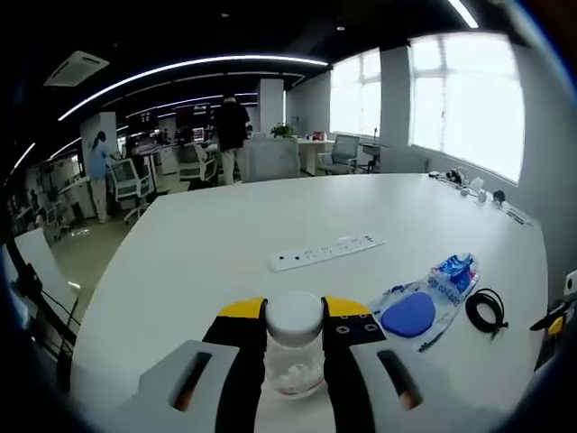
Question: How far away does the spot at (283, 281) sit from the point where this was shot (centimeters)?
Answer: 33.5

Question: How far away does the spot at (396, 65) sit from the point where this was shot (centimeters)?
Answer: 191.9

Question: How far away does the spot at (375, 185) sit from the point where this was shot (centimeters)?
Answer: 88.1

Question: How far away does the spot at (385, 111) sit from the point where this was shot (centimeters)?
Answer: 249.1

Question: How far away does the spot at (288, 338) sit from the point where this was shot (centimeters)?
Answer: 8.6

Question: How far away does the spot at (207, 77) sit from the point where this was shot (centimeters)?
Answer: 380.0

